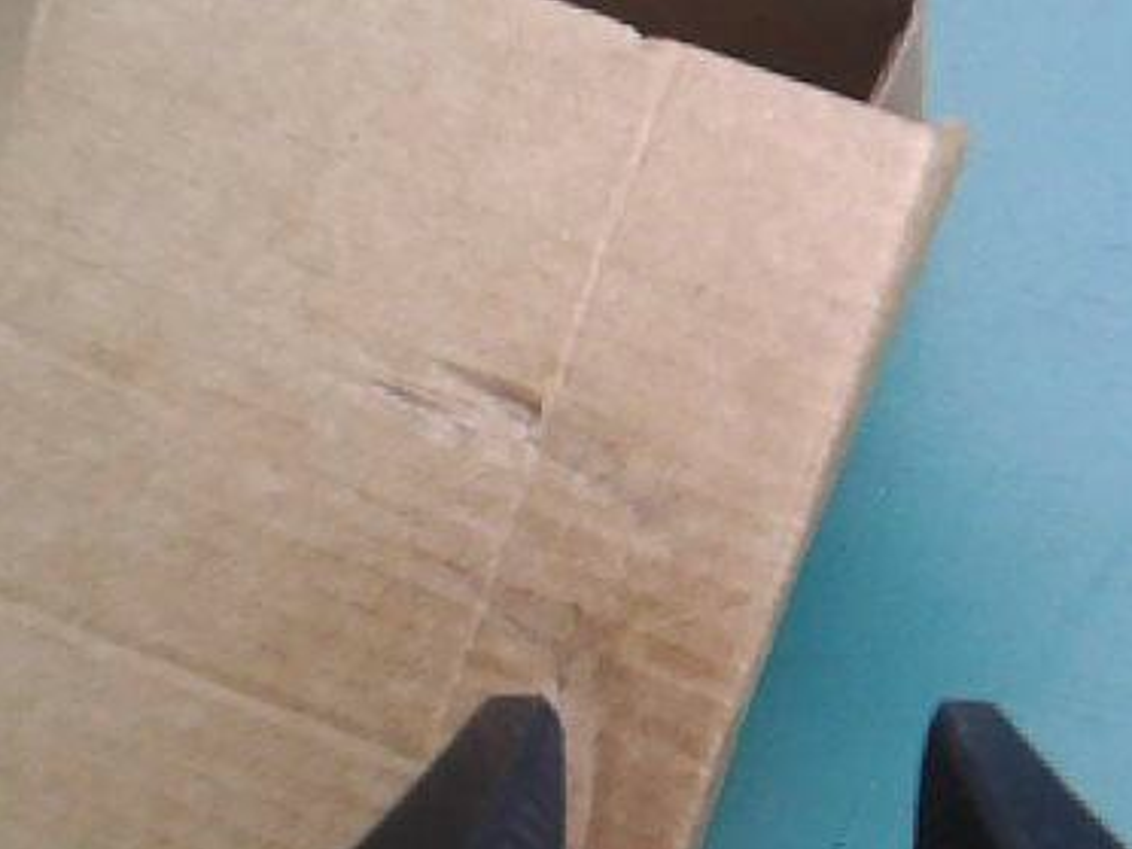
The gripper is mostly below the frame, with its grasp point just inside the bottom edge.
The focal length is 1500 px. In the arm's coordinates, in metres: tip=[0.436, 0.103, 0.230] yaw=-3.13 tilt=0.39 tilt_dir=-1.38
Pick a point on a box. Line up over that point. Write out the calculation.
Box: at (342, 232)
Going straight down, the gripper lands at: (752, 745)
Error right in the image ≈ -0.043 m
Error up in the image ≈ 0.051 m
Image right, in the arm's axes = (cos(yaw), sin(yaw)) = (cos(-3.13), sin(-3.13)) = (-1.000, -0.012)
Image up, in the arm's axes = (-sin(yaw), cos(yaw)) = (0.012, -1.000)
Move = error right × image right + error up × image up = -0.043 × (-1.000, -0.012) + 0.051 × (0.012, -1.000) = (0.044, -0.050) m
New position = tip + move = (0.436, 0.103) + (0.044, -0.050) = (0.480, 0.053) m
Distance to move = √(0.044² + (-0.050)²) = 0.067 m
Lined up before the move (within 0.02 m)? 0.067 ≥ 0.02, so no
